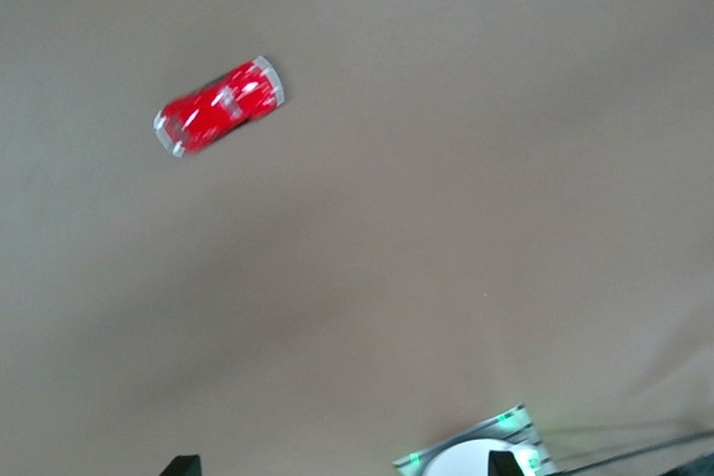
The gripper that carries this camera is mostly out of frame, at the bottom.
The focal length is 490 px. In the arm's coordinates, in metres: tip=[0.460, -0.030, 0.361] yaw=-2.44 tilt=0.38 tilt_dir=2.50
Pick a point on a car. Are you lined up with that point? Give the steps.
Car: pixel (247, 93)
Where the gripper would land: (333, 181)
Offset right in the picture: about -0.071 m
Offset up in the picture: about 0.088 m
Picture right, in the arm's axes = (cos(yaw), sin(yaw)) = (cos(-2.44), sin(-2.44)) = (-0.764, -0.645)
Picture up, in the arm's axes = (-sin(yaw), cos(yaw)) = (0.645, -0.764)
Move = offset right * picture right + offset up * picture up = -0.071 * (-0.764, -0.645) + 0.088 * (0.645, -0.764) = (0.111, -0.021) m
Goal = tip + move = (0.460, -0.030) + (0.111, -0.021) = (0.571, -0.051) m
Distance to move = sqrt(0.111^2 + (-0.021)^2) = 0.113 m
Lined up (within 0.02 m)? 0.113 >= 0.02, so no
